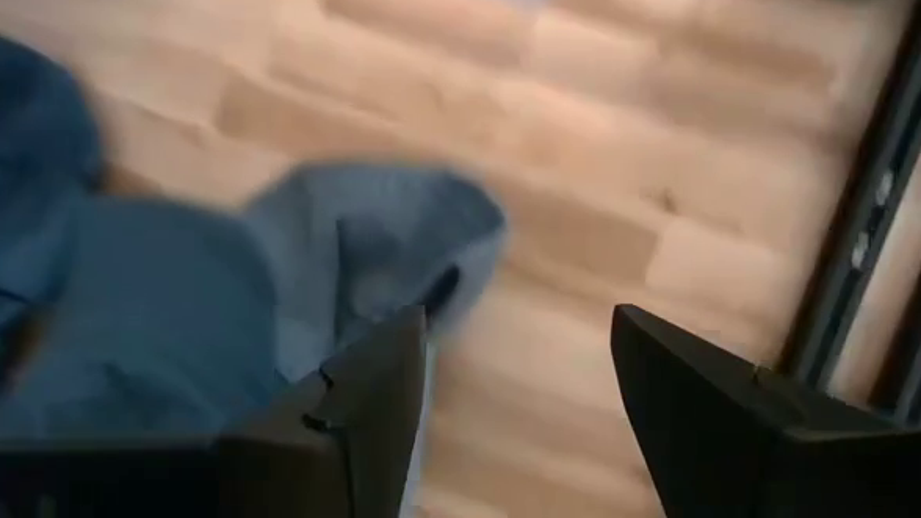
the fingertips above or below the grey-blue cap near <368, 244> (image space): below
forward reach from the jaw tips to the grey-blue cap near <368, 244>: 177 mm
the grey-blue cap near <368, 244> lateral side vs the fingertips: left
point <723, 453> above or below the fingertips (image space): below
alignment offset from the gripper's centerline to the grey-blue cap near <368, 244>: left: 72 mm; down: 51 mm
